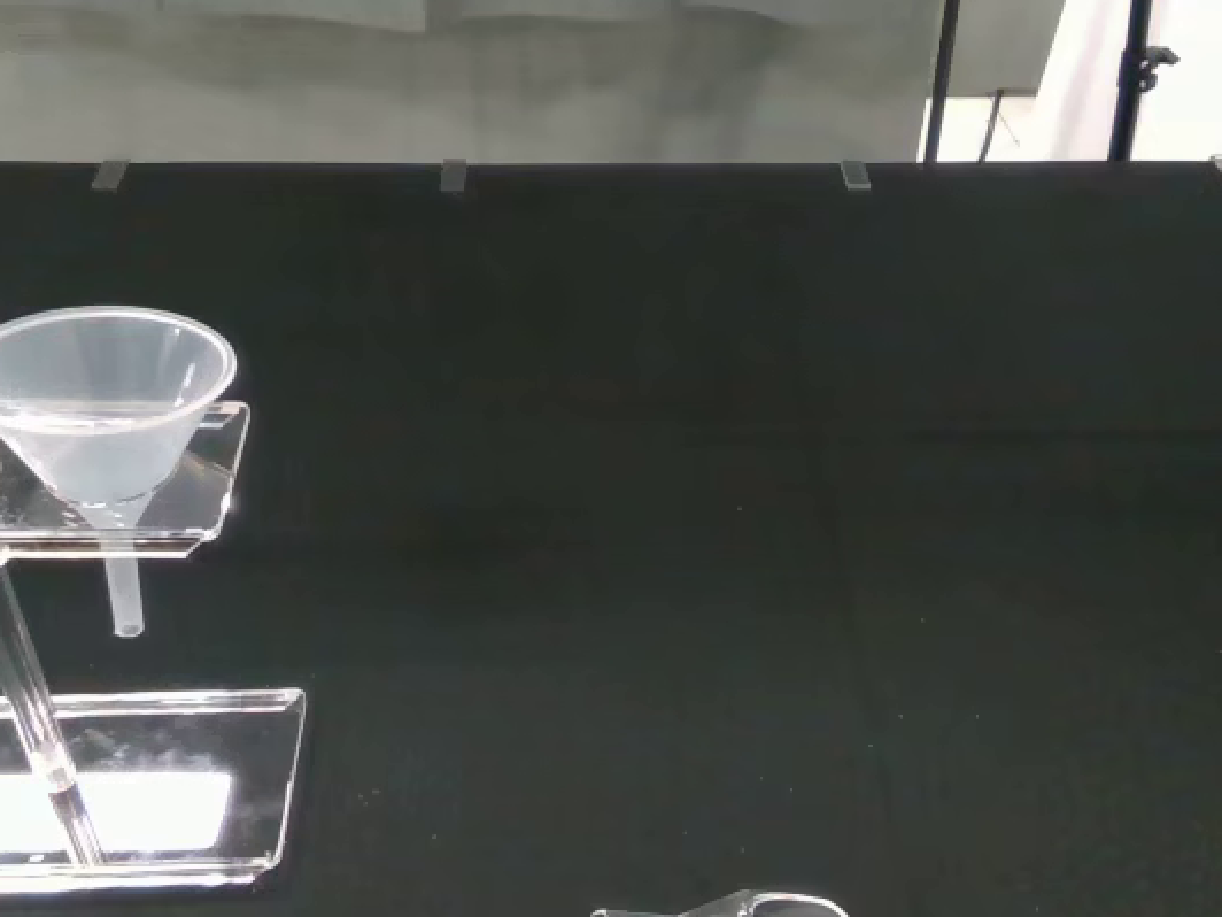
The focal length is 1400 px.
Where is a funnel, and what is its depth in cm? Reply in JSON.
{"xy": [97, 405], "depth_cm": 49.1}
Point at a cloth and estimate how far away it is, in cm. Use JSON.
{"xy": [839, 582], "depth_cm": 71.3}
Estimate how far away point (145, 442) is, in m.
0.456
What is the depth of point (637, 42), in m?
1.320
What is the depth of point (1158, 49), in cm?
130.0
